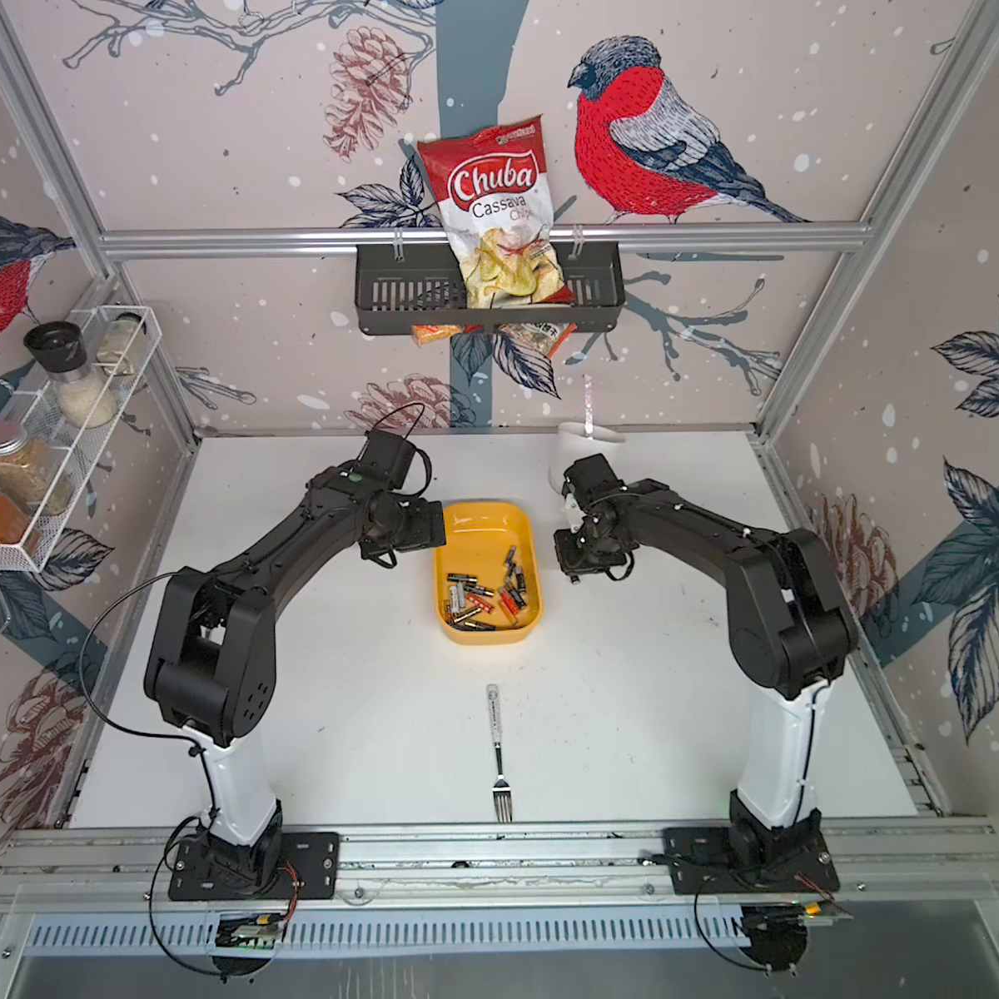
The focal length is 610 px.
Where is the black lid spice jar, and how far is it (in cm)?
(86, 399), 78.2 cm
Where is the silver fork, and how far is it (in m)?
(502, 795), 0.801 m
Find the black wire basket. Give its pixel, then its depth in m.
(396, 293), 1.084 m
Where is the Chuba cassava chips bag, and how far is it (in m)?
(491, 186), 0.833 m
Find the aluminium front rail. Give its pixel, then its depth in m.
(884, 865), 0.756 m
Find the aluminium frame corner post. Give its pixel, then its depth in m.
(96, 225), 0.921 m
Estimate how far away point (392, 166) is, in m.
0.90
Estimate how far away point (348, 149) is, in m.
0.88
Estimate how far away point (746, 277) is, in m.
1.06
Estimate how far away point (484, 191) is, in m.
0.83
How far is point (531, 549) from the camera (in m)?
0.97
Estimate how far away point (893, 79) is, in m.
0.81
